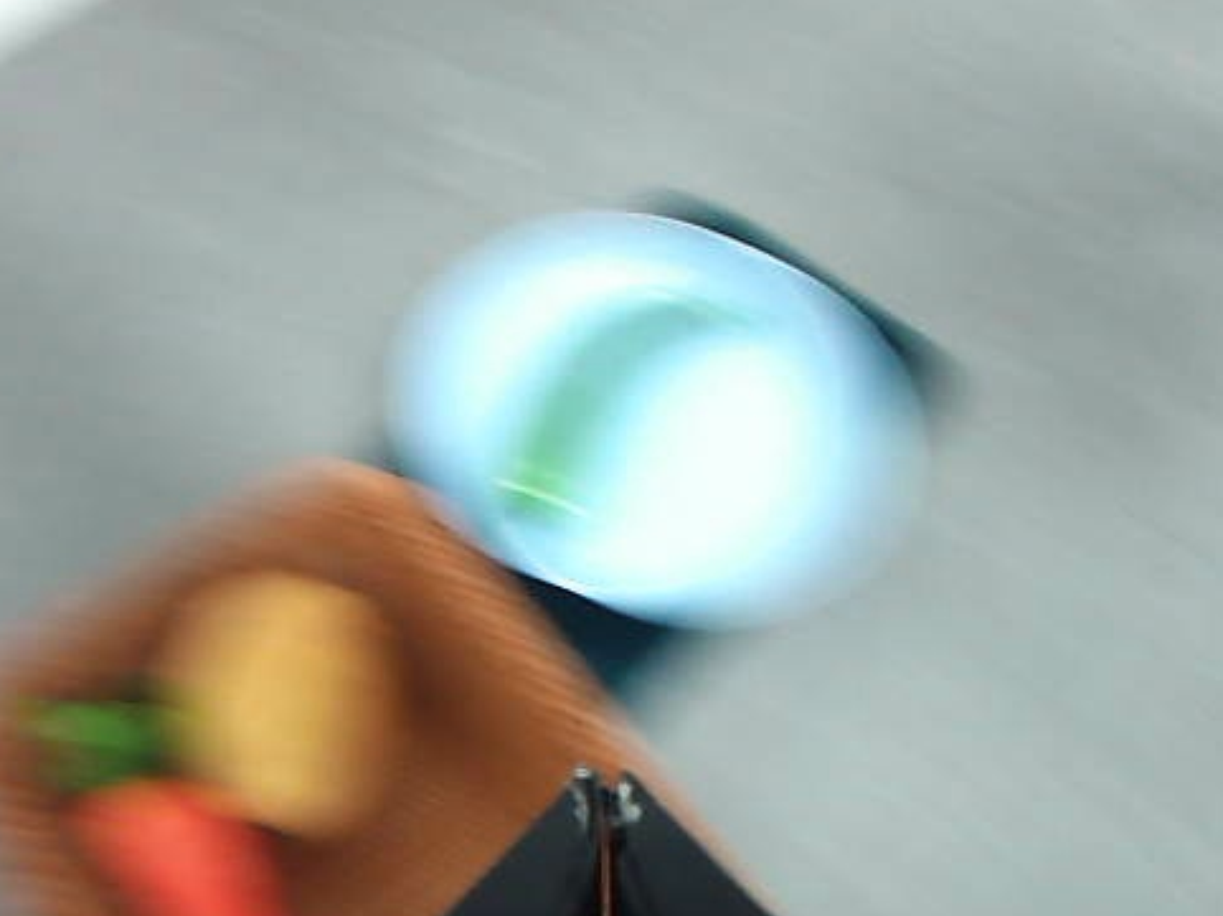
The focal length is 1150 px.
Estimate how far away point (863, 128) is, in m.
0.626
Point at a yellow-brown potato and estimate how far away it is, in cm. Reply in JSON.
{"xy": [272, 668], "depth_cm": 40.9}
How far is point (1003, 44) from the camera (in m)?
0.653
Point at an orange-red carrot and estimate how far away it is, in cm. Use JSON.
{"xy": [189, 869], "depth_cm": 39.7}
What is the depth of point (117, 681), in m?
0.423
